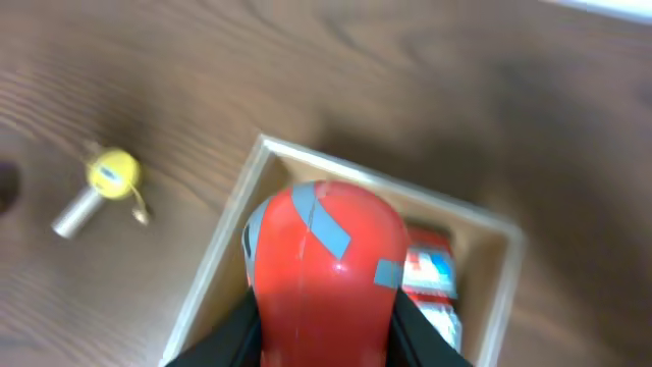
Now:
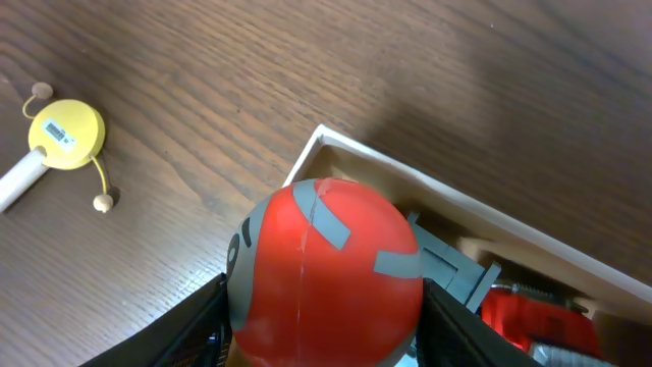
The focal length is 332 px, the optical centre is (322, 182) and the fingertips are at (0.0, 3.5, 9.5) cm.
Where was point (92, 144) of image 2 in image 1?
[130, 177]
